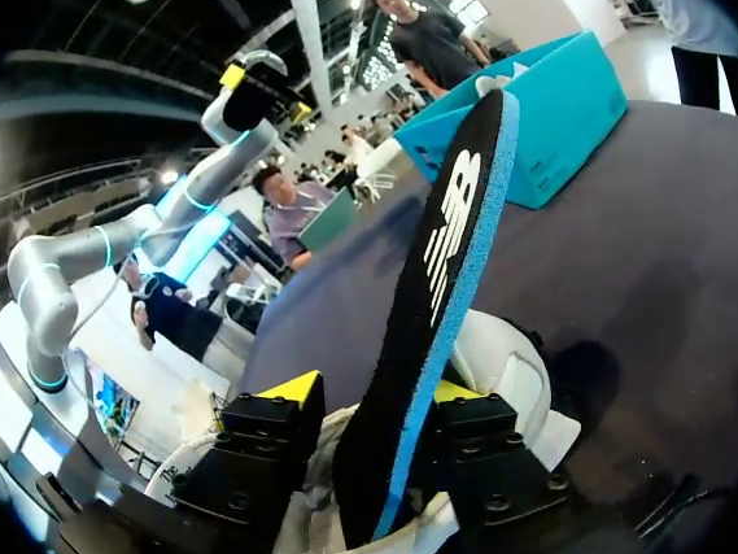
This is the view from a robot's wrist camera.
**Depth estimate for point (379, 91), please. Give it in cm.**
approximately 600.0 cm

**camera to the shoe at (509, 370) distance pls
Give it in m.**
approximately 0.093 m

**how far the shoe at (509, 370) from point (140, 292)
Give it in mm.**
approximately 1971 mm

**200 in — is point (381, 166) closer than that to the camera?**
yes

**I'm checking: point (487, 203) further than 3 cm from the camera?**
yes

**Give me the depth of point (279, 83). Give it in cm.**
approximately 30.9 cm

